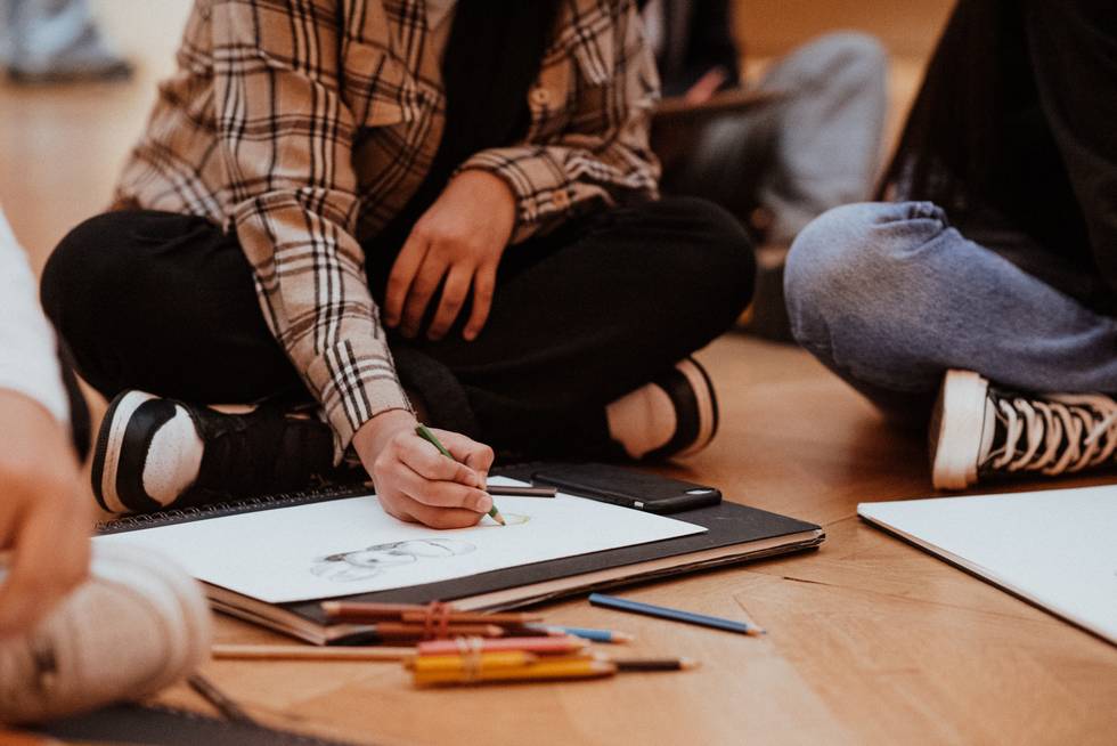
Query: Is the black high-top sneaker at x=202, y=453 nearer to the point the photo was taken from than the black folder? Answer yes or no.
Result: no
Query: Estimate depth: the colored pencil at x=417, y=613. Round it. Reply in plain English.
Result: 130 cm.
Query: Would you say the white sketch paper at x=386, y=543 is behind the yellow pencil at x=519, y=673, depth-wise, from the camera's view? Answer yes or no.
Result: yes
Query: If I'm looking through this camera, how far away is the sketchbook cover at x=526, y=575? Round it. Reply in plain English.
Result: Roughly 140 cm.
